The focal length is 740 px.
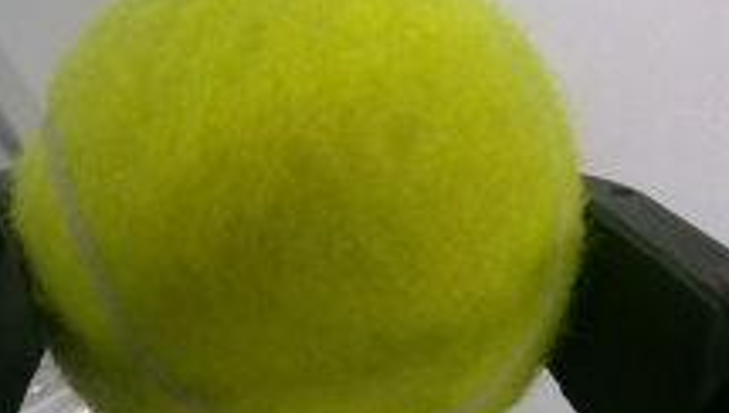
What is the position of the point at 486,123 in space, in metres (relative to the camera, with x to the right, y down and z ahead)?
(0.015, -0.010, 0.095)

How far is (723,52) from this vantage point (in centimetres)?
28.9

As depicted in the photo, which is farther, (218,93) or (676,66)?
(676,66)

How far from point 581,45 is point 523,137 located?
177mm

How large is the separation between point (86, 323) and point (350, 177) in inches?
1.53

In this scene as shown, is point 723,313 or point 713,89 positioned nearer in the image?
point 723,313

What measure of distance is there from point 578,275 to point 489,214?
0.021 m

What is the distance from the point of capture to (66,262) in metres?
0.090

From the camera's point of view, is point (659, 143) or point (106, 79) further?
point (659, 143)

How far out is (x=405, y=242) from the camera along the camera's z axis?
0.293ft

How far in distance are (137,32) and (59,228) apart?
0.027 metres

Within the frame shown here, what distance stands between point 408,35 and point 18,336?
2.52 inches

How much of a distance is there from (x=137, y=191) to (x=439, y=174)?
0.037 metres

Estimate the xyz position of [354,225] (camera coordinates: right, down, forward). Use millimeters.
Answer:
(-2, 2, 88)

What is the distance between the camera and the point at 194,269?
0.289 feet

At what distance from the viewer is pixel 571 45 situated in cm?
26.1

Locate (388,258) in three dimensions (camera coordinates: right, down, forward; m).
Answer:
(0.002, 0.006, 0.089)

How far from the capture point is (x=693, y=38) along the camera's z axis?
28.3 cm

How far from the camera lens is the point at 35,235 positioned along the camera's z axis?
0.091 m

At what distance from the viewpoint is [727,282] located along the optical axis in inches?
3.38

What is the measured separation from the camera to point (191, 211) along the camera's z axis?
87 millimetres
